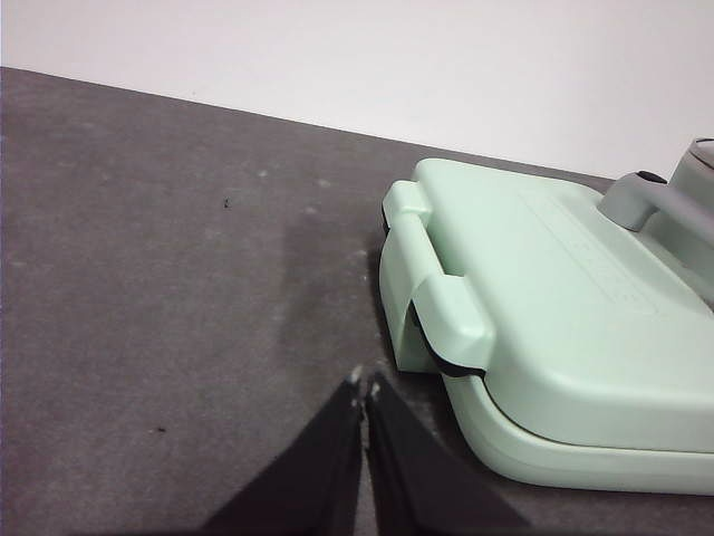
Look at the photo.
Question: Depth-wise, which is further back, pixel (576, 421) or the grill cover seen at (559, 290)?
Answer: the grill cover seen at (559, 290)

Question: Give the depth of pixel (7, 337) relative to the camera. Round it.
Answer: 27 centimetres

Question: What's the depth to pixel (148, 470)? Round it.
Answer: 22 centimetres

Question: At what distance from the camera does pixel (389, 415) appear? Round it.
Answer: 10 centimetres

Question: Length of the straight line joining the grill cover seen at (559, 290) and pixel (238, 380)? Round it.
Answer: 18 centimetres

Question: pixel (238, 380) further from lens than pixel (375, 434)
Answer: yes

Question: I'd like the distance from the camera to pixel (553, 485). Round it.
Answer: 24 centimetres

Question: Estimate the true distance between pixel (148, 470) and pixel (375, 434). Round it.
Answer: 17 centimetres

